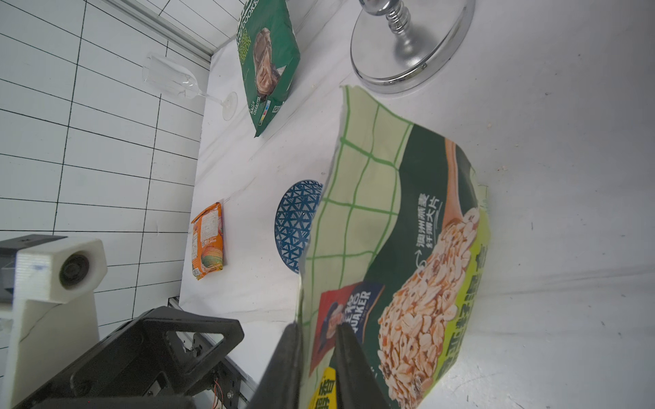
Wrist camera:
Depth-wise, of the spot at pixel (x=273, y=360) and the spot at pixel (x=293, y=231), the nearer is the spot at pixel (x=273, y=360).
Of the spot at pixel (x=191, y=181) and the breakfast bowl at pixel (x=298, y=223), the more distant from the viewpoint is the spot at pixel (x=191, y=181).
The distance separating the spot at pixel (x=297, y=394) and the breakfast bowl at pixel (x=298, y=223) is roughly 24.2 centimeters.
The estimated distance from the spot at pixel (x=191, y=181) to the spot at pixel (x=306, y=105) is 47.2 centimeters.
